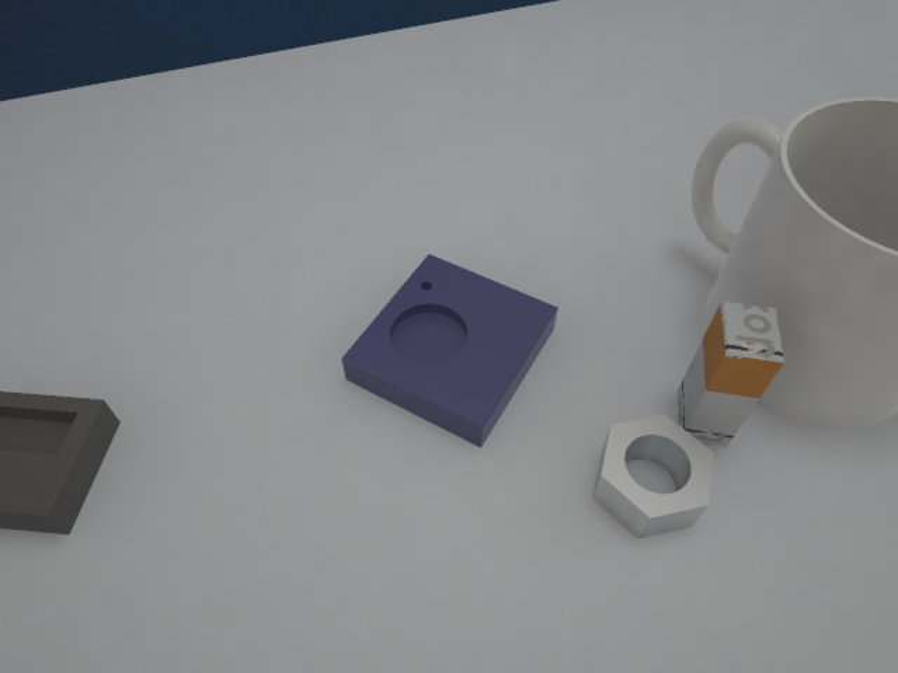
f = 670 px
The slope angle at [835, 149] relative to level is 90 deg.
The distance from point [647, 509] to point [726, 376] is 6 cm.
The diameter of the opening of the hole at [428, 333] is 3 cm.
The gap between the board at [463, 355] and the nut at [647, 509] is 4 cm.
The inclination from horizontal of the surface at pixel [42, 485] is 0 deg.
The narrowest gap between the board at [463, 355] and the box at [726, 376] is 6 cm.
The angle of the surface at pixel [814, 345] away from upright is 0 deg.
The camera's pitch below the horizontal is 52 deg.
